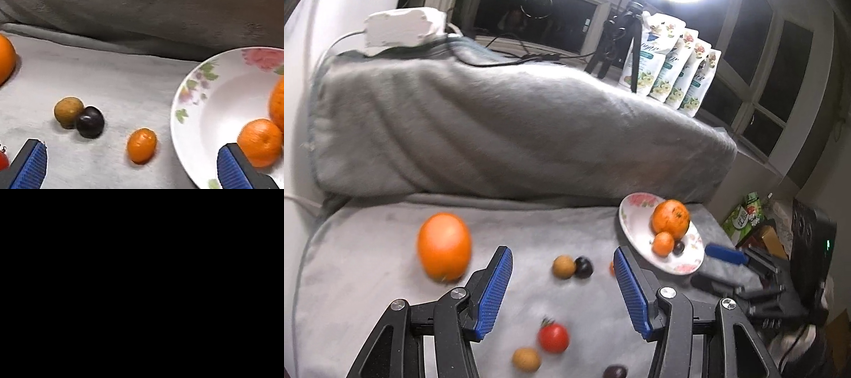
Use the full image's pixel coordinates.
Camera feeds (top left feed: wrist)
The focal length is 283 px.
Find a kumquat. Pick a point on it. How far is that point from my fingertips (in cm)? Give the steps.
Where the fingertips would meet: at (131, 149), depth ≈ 12.9 cm
Kumquat: at (140, 145), depth ≈ 22.3 cm
Ahead = object depth - fingertip depth = 22.3 - 12.9 = 9.4 cm
Right of the fingertips ≈ 0.8 cm
Down from the fingertips ≈ 2.3 cm
Total distance = √(ahead² + right² + down²) = √(9.4² + 0.8² + 2.3²) = 9.7 cm
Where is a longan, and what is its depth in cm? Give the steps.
Location: (66, 111)
Edges: (60, 125), (75, 97)
Size in the image = √((75 - 60)² + (125 - 97)²) = 32 px
Actual size ≈ 3.1 cm
Distance = focal length × actual size / size in the image = 283 × 3.1 / 32 = 27.4 cm
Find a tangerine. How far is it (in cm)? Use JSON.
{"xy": [259, 142], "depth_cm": 18.7}
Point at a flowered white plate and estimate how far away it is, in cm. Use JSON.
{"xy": [186, 103], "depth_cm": 23.4}
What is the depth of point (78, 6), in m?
0.324
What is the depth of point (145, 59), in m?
0.326
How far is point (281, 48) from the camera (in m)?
0.260
